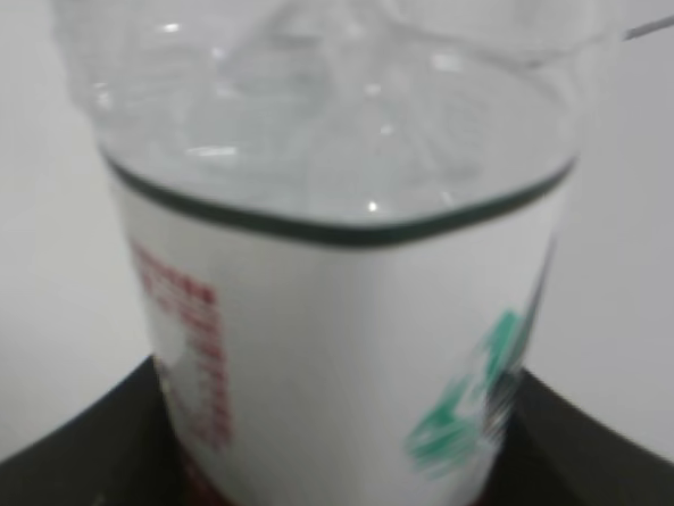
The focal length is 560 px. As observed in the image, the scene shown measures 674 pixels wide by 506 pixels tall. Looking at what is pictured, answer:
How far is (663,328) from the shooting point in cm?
27.6

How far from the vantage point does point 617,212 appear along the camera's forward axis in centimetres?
29.8

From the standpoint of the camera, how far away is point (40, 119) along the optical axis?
29.6cm

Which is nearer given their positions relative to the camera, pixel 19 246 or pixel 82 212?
pixel 19 246

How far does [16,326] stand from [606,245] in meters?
0.288

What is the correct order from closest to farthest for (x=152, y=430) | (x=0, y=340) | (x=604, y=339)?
(x=152, y=430) → (x=0, y=340) → (x=604, y=339)

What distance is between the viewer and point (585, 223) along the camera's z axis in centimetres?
30.0

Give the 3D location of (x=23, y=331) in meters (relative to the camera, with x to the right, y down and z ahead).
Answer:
(-0.139, 0.035, 0.250)

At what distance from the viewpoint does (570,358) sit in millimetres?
285

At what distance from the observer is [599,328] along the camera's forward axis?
0.936 feet

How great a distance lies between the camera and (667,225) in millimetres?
290

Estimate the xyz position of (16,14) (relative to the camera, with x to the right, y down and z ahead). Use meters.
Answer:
(-0.177, -0.132, 0.302)

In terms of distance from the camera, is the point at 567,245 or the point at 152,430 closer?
the point at 152,430

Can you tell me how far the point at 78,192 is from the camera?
307mm

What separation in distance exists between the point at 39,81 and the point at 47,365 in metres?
0.156

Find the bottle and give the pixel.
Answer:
(338, 270)

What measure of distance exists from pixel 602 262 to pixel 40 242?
28.3 centimetres

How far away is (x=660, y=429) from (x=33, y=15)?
39.2 cm
